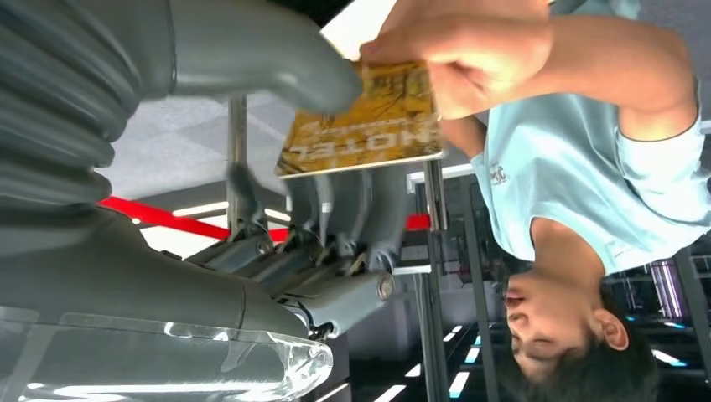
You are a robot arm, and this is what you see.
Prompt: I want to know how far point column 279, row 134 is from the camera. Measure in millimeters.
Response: 2400 millimeters

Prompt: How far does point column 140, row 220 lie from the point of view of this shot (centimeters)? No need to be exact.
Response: 97 centimeters

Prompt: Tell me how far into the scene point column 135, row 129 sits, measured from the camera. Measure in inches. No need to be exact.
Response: 84 inches

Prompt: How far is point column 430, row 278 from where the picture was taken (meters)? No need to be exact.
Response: 3.38 meters

